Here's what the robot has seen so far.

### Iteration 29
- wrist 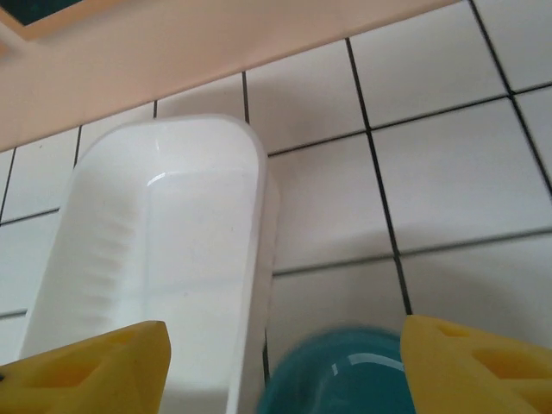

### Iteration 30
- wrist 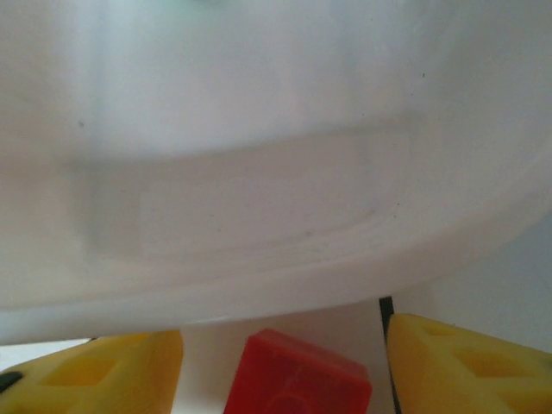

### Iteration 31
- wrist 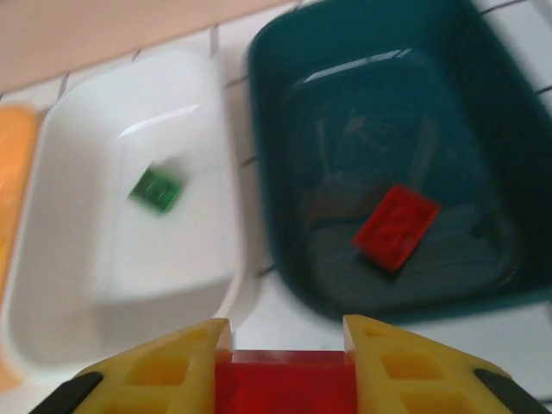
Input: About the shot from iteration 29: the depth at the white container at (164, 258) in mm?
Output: roughly 285 mm

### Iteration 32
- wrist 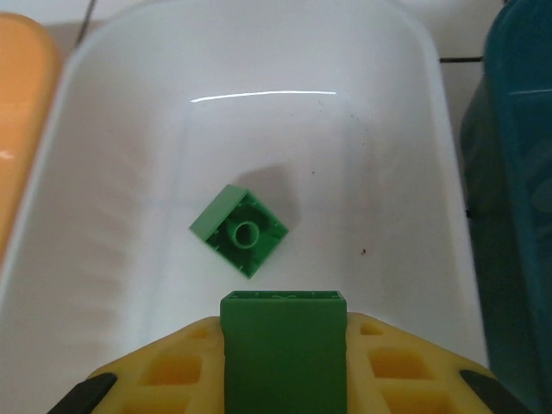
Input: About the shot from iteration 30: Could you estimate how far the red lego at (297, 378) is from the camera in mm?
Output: roughly 83 mm
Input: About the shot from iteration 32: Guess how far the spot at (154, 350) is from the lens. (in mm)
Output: roughly 71 mm
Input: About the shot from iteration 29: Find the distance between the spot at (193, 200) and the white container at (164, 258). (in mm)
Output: roughly 56 mm
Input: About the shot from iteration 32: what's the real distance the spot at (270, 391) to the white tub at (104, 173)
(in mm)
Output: roughly 134 mm
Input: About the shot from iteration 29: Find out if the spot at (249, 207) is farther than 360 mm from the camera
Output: no
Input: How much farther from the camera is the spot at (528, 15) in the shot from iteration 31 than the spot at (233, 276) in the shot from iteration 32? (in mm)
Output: 115 mm
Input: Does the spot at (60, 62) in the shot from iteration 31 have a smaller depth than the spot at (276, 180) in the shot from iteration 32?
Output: no
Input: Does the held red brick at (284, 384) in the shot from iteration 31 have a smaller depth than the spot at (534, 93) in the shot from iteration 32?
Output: yes
